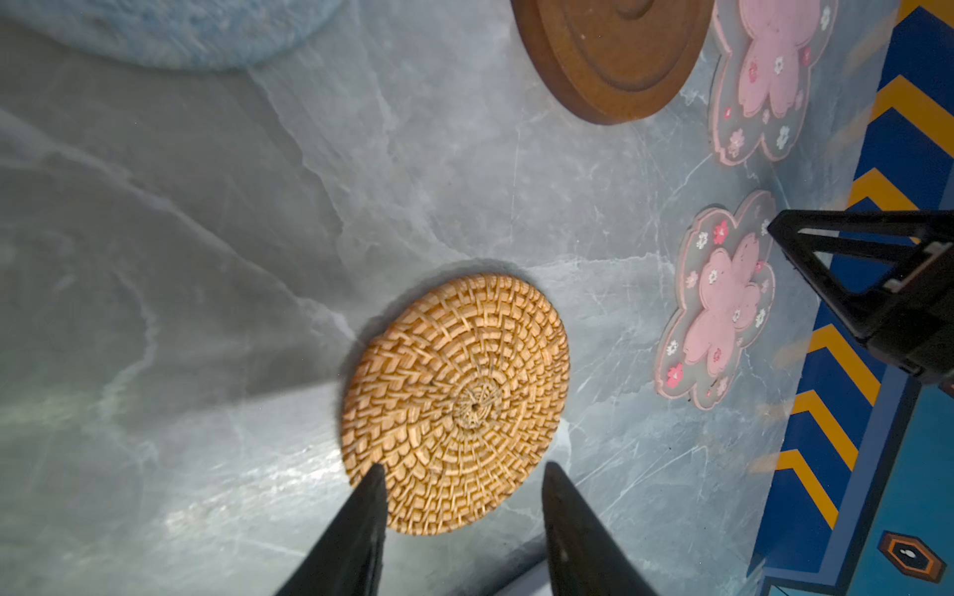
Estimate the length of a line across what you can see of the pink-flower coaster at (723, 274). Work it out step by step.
Actual size ≈ 14.3 cm
Edge pixels: (696, 405), (744, 200)
Size in the image = √((744 − 696)² + (405 − 200)²) = 211 px
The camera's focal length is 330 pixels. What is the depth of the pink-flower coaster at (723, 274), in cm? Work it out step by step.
Depth = focal length × actual size ÷ size in the image = 330 × 14.3 ÷ 211 = 22.4 cm
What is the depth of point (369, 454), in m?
0.120
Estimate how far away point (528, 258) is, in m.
0.144
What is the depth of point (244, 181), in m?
0.090
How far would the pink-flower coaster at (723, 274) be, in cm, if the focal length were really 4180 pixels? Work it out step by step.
Depth = focal length × actual size ÷ size in the image = 4180 × 14.3 ÷ 211 = 283.3 cm
